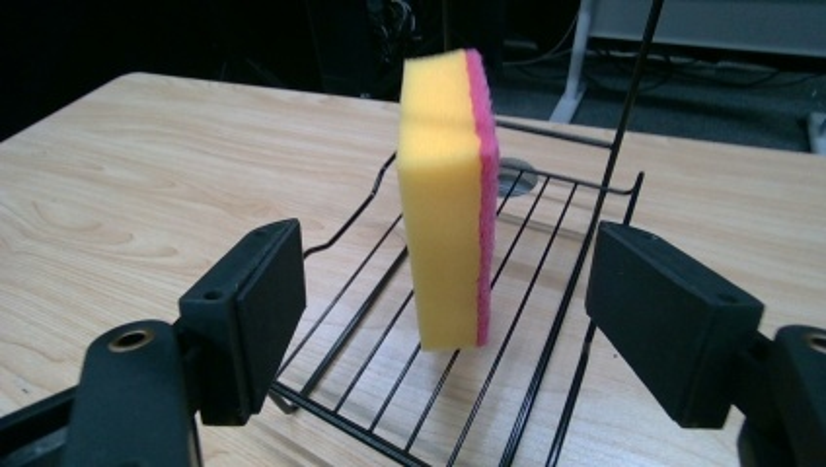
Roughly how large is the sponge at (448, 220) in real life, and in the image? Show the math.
Actual size: about 12.2 cm
Endpoints: (448, 53), (448, 347)
Size in the image = 347 - 53 = 294 px
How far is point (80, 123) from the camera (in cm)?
48.6
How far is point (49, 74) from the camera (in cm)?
101.3
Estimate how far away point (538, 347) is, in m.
0.228
